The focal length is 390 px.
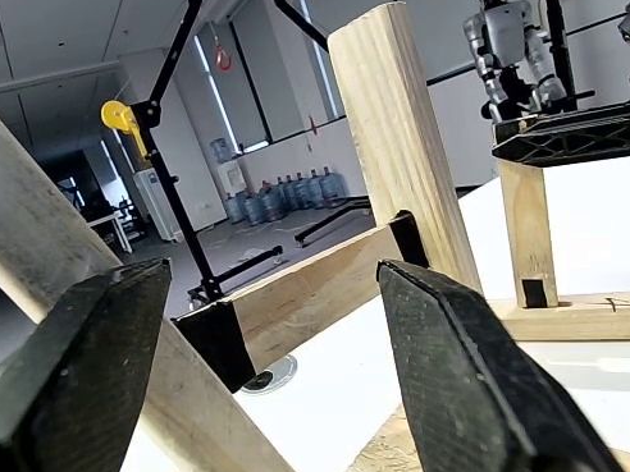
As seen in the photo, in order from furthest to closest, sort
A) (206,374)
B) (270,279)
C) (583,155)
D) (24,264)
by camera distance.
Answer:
(583,155) → (270,279) → (206,374) → (24,264)

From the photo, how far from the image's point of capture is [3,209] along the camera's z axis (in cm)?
7.5

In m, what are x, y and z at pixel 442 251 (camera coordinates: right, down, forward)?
(0.059, 0.007, 0.187)

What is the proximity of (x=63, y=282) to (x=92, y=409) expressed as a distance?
3.3cm

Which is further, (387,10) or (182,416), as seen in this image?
(387,10)

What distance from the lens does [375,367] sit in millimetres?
323

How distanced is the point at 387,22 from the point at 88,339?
0.174 metres

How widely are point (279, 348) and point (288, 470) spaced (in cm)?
3.7

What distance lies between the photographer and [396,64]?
0.175 meters

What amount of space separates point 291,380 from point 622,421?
0.725 ft

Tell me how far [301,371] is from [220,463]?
25.5 centimetres

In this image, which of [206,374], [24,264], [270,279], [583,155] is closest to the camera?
[24,264]

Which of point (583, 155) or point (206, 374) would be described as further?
point (583, 155)

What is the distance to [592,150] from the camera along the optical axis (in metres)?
0.247

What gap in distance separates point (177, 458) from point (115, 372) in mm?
42

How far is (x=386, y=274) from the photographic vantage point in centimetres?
9.7

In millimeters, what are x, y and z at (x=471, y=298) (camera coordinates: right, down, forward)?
(28, 11, 73)

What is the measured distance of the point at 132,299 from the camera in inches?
2.89

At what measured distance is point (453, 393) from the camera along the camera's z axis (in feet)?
0.211

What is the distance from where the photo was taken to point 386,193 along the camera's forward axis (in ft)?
0.639

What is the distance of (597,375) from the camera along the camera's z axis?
9.83 inches

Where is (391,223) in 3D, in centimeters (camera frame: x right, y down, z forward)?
(3.5, -0.6, 18.1)
